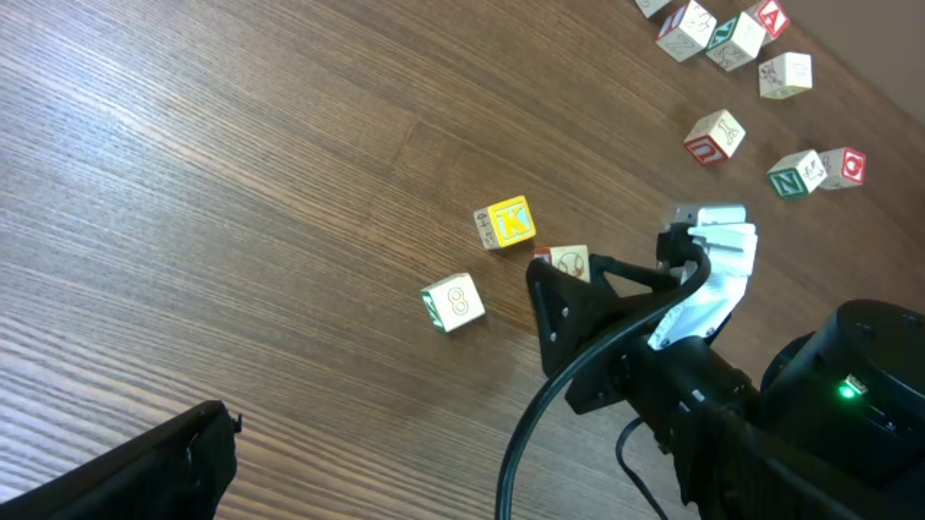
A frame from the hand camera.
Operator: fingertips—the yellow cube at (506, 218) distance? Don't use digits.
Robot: Nine inches.
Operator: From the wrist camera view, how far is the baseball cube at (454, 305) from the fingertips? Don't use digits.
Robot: Eight inches.
